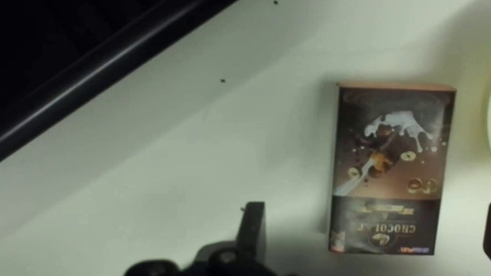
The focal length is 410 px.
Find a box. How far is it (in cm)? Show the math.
Position in the image: (393, 114)
Edges: (385, 253), (397, 84)
Span in pixels = sqrt((397 - 385)^2 + (253 - 84)^2) = 169 px
Actual span: about 7.2 cm
Depth = focal length * actual span / span in pixels = 410 * 7.2 / 169 = 17.5 cm
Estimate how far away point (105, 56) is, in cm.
15.6
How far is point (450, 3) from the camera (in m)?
0.173
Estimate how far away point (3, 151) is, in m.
0.167
